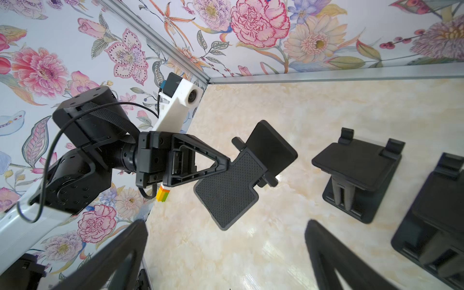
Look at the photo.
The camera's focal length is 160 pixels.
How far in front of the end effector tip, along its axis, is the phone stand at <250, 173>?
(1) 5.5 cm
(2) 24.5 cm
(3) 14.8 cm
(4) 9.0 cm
4
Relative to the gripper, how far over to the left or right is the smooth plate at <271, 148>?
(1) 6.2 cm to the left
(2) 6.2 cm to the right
2
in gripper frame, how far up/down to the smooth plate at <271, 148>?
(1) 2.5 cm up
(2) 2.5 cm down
2
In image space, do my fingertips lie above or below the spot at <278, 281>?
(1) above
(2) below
1
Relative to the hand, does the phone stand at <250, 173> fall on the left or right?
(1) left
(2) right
2
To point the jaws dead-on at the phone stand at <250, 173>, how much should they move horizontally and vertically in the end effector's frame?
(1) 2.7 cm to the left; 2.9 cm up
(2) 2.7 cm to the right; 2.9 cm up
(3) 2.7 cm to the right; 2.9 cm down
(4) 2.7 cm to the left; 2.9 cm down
3
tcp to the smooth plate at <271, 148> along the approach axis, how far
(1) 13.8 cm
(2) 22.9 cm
1
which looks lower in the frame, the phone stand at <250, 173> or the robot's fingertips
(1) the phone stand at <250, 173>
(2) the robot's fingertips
2
